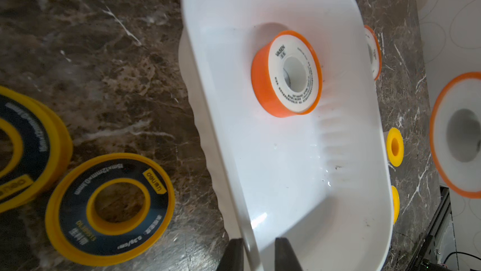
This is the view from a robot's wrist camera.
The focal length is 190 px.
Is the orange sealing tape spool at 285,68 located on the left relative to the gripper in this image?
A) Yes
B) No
B

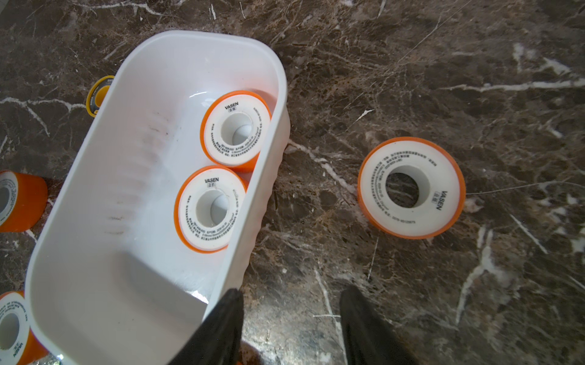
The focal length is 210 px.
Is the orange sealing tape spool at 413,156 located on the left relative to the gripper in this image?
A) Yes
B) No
B

